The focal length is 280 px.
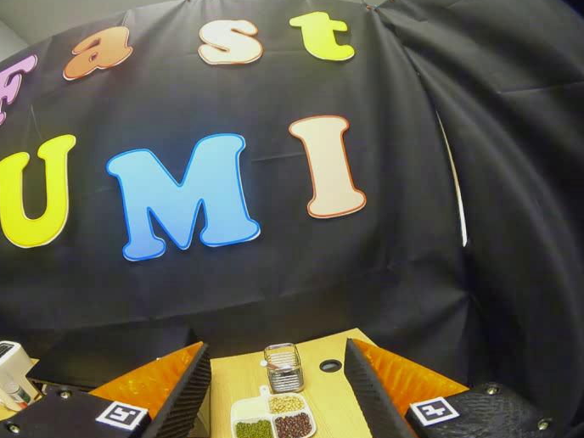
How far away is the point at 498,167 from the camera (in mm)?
602

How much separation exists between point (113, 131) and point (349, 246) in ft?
2.376

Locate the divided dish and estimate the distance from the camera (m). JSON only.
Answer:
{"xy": [272, 428], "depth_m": 0.356}

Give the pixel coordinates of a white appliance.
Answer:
(2, 370)

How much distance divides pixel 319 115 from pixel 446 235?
0.572 m

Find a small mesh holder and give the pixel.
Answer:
[283,368]

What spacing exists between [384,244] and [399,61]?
73.5 cm

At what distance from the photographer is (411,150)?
766 millimetres

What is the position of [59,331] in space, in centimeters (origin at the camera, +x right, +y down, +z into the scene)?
(-66.0, 35.7, 49.8)

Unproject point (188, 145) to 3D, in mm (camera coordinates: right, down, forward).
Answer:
(-253, -209, 617)

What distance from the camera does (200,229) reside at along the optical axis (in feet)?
2.056

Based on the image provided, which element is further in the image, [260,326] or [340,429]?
[260,326]

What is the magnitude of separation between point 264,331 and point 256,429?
0.332m

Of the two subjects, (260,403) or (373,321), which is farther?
(373,321)

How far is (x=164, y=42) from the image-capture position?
1.951 feet

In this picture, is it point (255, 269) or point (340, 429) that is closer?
point (340, 429)

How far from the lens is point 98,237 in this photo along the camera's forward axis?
552 mm

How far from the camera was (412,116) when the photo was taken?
2.515 ft

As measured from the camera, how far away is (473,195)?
0.704 m

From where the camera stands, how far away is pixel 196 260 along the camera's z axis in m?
0.625
